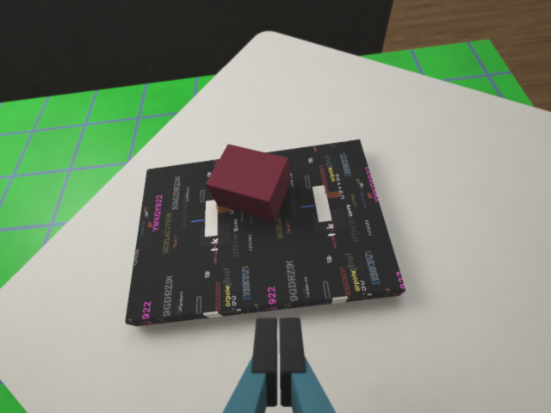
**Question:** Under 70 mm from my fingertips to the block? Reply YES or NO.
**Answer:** NO.

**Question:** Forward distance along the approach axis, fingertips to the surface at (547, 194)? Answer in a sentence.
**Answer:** The axial distance from the jaws to the surface at (547, 194) is 101 mm.

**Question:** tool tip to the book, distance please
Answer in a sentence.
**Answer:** Distance from the claw tips to the book is estimated at 75 mm.

